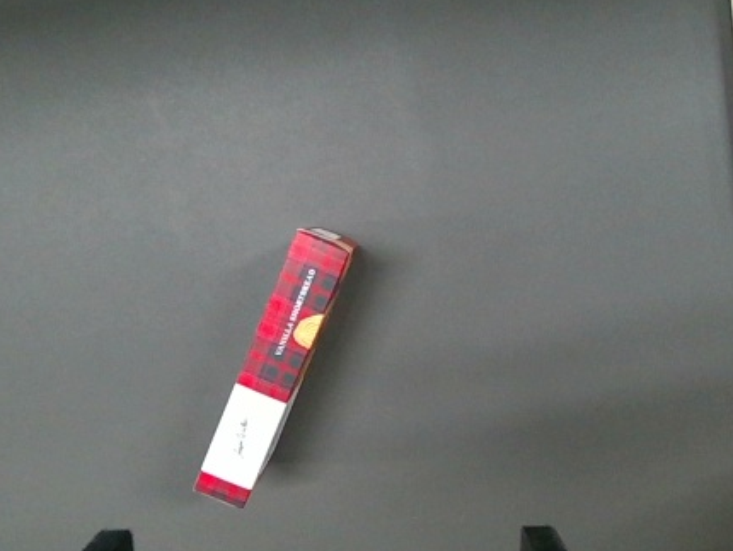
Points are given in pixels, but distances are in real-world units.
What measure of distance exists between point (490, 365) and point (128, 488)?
337 mm

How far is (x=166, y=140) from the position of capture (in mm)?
548

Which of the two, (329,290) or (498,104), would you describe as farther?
(498,104)

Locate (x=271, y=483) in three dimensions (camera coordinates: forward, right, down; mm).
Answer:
(582, -85, 187)

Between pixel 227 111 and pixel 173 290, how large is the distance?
15.4 centimetres

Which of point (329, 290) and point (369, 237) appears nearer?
point (329, 290)

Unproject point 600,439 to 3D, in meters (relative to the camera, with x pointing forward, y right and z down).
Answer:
(0.560, 0.203, 0.142)

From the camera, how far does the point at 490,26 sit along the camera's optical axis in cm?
53.1

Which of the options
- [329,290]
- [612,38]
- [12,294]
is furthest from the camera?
[12,294]

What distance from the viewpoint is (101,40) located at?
540mm

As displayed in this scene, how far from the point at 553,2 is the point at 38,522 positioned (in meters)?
0.62

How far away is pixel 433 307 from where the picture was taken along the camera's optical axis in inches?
21.78

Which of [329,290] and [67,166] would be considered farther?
[67,166]

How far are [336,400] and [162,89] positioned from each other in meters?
0.29

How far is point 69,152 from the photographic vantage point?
0.55 m

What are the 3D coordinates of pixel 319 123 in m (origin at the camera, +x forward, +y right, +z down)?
(0.543, -0.038, -0.122)

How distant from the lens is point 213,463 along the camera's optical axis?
20.06 inches

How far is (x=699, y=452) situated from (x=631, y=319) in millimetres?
134

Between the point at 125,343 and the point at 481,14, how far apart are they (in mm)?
397

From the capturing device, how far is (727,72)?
53.1 cm

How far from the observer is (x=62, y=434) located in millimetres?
574

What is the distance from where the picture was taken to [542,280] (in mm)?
548

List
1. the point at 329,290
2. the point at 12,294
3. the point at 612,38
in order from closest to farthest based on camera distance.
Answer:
the point at 329,290 → the point at 612,38 → the point at 12,294
